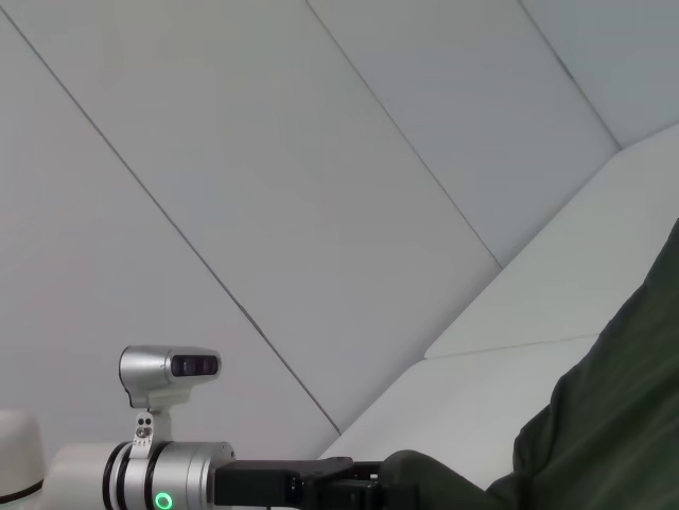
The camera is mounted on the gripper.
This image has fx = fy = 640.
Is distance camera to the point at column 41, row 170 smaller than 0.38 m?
No

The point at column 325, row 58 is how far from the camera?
1.023 m

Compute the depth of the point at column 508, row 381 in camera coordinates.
0.694 m

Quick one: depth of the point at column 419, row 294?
1.031 m

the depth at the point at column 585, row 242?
0.911 m

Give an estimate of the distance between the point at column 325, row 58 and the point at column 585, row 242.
0.485 m

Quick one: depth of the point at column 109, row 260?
0.861 m

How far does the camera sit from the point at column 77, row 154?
0.864 m

